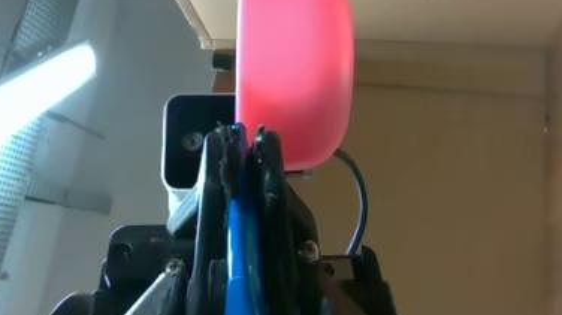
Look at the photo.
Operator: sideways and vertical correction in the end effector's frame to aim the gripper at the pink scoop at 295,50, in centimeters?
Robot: right: 1.3 centimeters, then up: 3.2 centimeters
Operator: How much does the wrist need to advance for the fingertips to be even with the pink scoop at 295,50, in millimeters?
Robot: 56 millimeters
